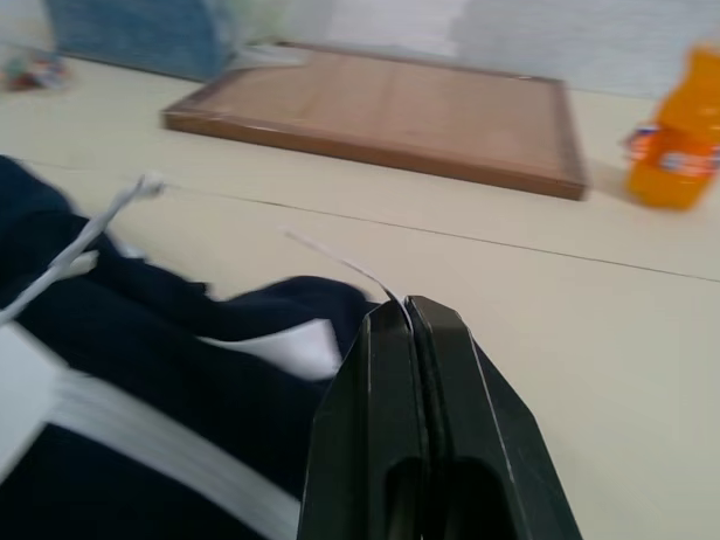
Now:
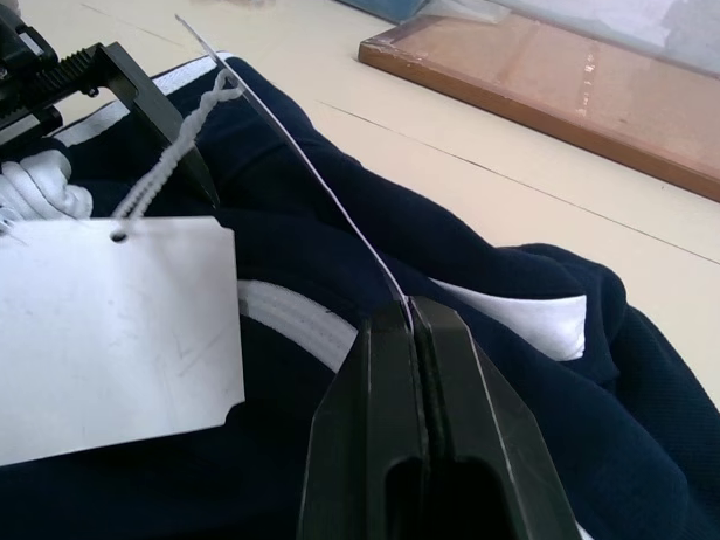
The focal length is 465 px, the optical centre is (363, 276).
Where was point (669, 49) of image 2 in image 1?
[462, 59]
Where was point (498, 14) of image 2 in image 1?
[302, 57]
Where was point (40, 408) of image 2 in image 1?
out of view
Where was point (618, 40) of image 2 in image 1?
[419, 58]
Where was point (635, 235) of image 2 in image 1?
[428, 237]
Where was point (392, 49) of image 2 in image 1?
[193, 111]
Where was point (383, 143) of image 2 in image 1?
[185, 205]
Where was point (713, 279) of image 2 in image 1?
[498, 262]
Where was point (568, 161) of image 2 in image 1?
[370, 181]
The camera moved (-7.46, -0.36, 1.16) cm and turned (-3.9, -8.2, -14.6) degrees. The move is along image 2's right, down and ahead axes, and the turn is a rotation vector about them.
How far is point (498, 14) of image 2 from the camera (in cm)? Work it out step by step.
In image 1: (302, 57)
Lens distortion: small
With the camera's turn undone = (302, 57) rotated by (3.9, 8.2, 14.6) degrees = (430, 17)
Disparity in x = 430 - 498 = -68 px
Pixels from centre = 430 - 363 = 67 px
Depth = (focal length * move right - pixels from centre * move ahead) / disparity = (465 * (-7.46) - 67 * 1.16) / (-68) = (-3468.9 - 77.72) / (-68) = -3546.62 / (-68) = 52.2 cm
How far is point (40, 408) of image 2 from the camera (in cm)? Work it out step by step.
In image 1: out of view, so can't triangulate
Depth ≈ 11.3 cm
